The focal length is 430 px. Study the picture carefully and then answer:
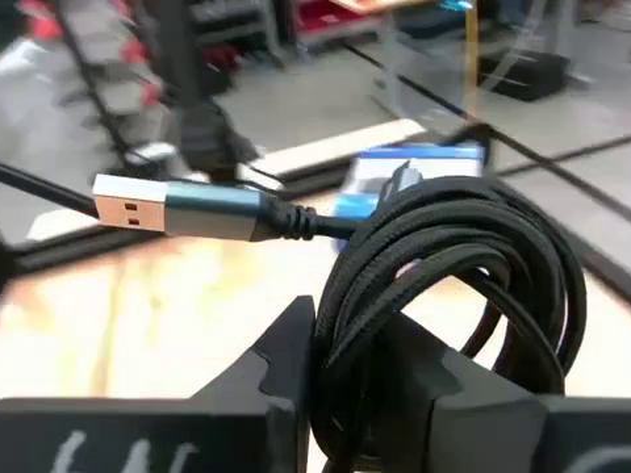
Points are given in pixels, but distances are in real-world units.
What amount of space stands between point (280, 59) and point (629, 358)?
12.149 ft

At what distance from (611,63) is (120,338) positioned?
3391 millimetres

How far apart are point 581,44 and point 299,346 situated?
392.4 centimetres

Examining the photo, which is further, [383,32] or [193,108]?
[383,32]

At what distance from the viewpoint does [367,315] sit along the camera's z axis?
0.275 ft

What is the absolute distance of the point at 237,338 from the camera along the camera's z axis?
46.2cm

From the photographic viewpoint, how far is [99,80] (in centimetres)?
218.0

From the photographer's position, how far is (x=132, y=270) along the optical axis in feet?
1.92

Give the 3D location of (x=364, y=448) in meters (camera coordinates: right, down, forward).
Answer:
(0.010, 0.045, 0.090)

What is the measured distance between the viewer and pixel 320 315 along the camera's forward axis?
9.0 centimetres

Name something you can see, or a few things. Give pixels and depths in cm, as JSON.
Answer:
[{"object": "grey-blue plug", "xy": [149, 208], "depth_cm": 10.3}]

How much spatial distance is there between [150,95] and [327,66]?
176.2 cm

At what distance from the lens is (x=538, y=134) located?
2257 millimetres

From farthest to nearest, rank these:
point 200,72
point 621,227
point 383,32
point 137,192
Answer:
point 383,32, point 621,227, point 200,72, point 137,192

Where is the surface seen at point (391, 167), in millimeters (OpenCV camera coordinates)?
(100, -93, 580)

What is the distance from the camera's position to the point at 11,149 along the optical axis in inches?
118.01

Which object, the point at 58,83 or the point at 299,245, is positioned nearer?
the point at 299,245

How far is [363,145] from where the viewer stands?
75.2cm
